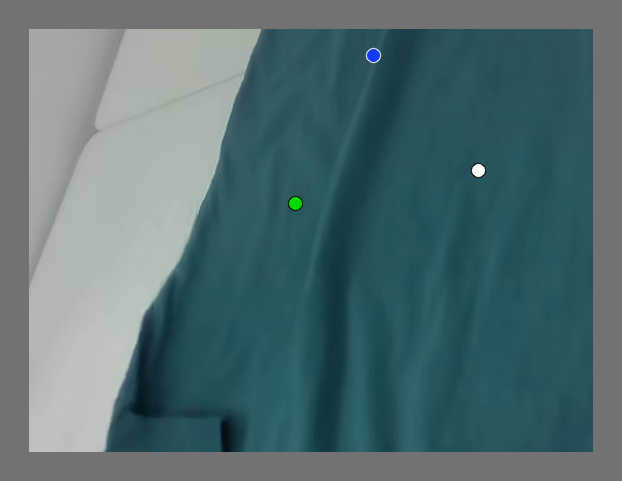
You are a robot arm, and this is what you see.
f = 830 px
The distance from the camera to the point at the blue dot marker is 0.519 m.
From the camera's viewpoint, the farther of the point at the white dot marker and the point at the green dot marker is the point at the green dot marker.
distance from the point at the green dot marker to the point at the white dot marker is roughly 0.148 m
